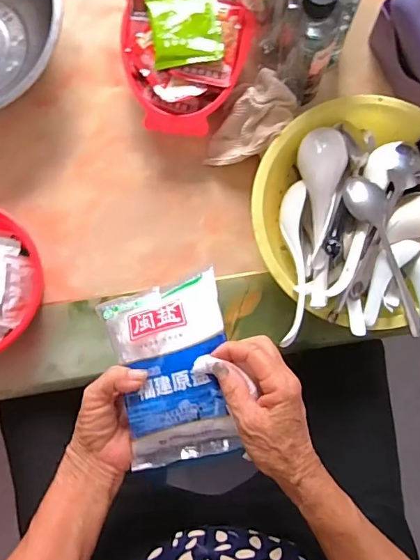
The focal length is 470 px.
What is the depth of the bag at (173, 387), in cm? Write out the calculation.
Edges: (155, 288), (191, 460)
Physical size ≈ 15.7 cm
Size in pixels = sqrt((191 - 155)^2 + (460 - 288)^2) = 176 px
Distance from the camera = focal length * physical size / size in pixels = 470 * 15.7 / 176 = 41.9 cm
